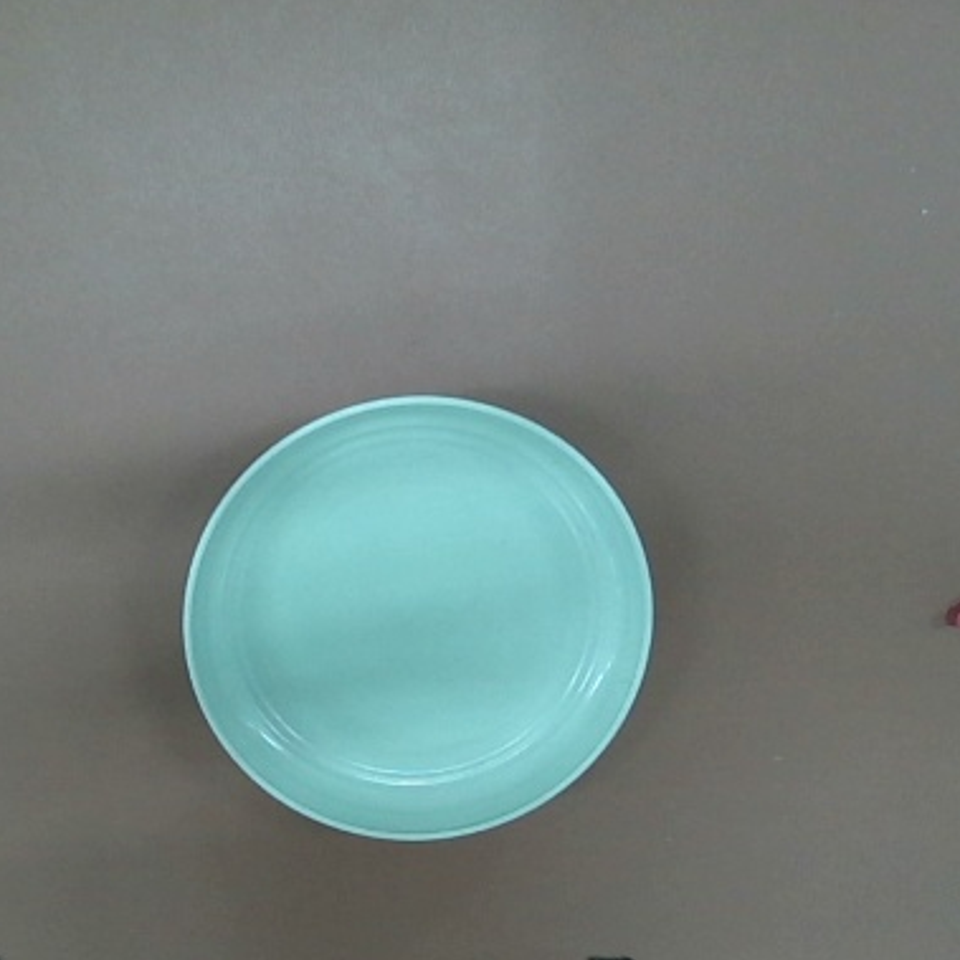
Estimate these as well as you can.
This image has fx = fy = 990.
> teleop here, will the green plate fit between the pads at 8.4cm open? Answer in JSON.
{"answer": false}
